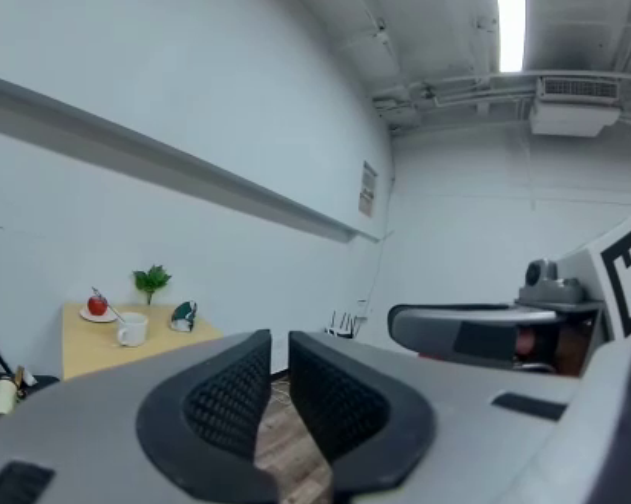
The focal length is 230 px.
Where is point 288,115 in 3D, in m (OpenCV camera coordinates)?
(-0.168, -0.932, 1.401)

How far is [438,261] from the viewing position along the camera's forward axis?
276.3 cm

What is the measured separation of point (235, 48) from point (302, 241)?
4.922ft

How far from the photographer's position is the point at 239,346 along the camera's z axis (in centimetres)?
9.5

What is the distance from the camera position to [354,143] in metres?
2.24

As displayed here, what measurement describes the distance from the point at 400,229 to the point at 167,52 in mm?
3046

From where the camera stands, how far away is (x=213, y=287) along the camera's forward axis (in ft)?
4.27

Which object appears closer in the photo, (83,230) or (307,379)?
(307,379)

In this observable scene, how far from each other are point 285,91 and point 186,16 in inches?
31.42

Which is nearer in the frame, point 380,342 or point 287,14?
point 287,14

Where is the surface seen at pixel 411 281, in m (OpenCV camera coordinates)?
(1.203, 0.381, 2.878)

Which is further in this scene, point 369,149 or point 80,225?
point 369,149

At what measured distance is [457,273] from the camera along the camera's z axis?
2639mm

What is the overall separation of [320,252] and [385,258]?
4.041 ft

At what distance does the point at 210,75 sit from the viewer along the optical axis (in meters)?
0.89

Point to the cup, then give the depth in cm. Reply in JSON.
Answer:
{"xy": [132, 327], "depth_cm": 61.7}

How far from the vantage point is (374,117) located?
2657 mm

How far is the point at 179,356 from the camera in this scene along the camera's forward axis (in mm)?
81
